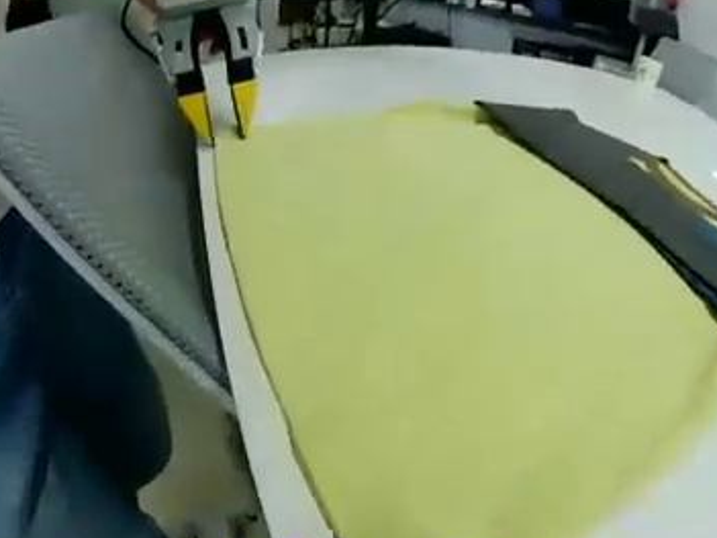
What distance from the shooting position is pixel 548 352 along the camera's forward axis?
16.9 cm

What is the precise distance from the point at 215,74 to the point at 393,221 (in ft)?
1.543

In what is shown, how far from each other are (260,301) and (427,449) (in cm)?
9.9

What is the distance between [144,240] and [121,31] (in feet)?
1.188

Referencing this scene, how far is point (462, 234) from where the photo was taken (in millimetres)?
235

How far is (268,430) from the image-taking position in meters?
0.142

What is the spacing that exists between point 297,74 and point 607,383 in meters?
0.514

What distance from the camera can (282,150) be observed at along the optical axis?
0.321m

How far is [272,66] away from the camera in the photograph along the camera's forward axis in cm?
58.1

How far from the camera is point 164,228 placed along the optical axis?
0.688 feet

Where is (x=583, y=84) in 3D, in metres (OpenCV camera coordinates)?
(0.397, -0.357, 0.667)

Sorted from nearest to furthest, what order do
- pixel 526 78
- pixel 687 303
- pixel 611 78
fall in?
1. pixel 687 303
2. pixel 526 78
3. pixel 611 78

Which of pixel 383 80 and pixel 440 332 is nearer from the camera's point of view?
pixel 440 332

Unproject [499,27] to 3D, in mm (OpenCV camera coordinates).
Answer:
(735, -1365, 2030)

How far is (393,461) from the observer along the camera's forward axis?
131 millimetres

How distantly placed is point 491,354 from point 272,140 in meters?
0.253

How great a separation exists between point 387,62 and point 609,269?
503mm

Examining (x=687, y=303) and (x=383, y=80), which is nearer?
(x=687, y=303)

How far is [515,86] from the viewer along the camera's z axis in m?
0.548

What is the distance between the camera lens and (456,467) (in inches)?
5.08

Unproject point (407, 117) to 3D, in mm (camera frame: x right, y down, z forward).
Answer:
(44, -143, 387)

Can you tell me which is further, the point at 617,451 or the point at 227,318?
the point at 227,318

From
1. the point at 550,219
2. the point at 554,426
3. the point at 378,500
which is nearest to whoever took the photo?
the point at 378,500
